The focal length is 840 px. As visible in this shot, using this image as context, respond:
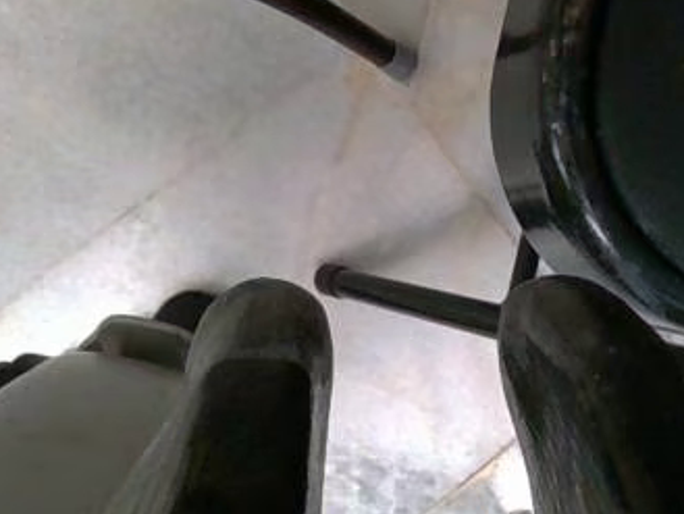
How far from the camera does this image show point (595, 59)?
0.22 m

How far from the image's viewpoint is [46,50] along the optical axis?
0.60 m

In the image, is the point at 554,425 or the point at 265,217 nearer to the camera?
the point at 554,425

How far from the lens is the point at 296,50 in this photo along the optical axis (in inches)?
23.91

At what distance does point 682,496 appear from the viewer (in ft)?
0.20

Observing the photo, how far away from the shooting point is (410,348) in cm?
61.9

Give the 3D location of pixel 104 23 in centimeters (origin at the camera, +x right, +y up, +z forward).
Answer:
(-16.7, 16.4, 59.8)

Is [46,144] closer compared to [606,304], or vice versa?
[606,304]

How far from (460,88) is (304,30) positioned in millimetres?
121

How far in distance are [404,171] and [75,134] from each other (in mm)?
235

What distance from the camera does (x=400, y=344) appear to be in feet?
2.03

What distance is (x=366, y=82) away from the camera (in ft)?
2.00

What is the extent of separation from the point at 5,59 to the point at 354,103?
0.25 meters

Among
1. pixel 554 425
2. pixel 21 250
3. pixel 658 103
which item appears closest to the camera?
pixel 554 425

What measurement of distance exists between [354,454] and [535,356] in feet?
1.84

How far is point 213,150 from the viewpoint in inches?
23.65

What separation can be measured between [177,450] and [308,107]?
556 mm

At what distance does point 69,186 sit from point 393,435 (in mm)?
296

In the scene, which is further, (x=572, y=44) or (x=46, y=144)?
(x=46, y=144)

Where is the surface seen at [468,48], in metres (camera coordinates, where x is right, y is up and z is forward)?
(0.093, 0.153, 0.614)

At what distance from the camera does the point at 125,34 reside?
0.60 metres

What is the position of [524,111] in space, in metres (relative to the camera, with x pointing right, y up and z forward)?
(0.050, 0.040, 0.227)

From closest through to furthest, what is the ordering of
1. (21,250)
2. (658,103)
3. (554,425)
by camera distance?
1. (554,425)
2. (658,103)
3. (21,250)
